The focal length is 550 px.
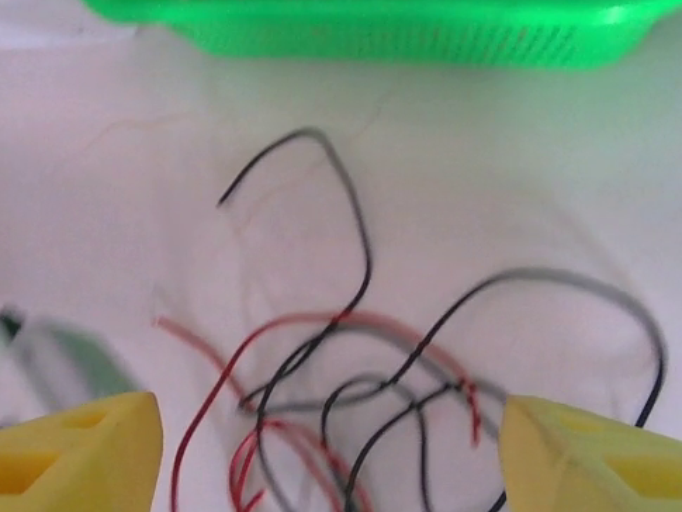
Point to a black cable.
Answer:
[369, 267]

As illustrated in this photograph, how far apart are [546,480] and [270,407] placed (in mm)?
252

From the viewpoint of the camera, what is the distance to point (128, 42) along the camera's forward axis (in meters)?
0.44

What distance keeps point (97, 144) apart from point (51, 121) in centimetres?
6.3

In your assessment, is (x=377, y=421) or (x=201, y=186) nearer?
(x=377, y=421)

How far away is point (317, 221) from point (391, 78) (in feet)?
0.34

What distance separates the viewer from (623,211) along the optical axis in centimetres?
28.1

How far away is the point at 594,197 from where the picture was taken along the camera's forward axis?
0.29 m

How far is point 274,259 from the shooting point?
341 mm

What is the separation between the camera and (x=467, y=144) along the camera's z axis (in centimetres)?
31.9

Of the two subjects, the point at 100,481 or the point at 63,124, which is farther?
the point at 63,124

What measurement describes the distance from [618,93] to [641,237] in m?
0.08

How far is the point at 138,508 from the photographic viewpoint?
0.09 m

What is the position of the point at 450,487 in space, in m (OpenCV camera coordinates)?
(0.053, 0.111, 0.274)

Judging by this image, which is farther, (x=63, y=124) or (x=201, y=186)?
(x=63, y=124)

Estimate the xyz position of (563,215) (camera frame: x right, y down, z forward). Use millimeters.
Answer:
(116, -21, 291)

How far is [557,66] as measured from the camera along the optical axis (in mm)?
305

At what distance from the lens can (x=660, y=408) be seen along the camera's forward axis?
25.5cm
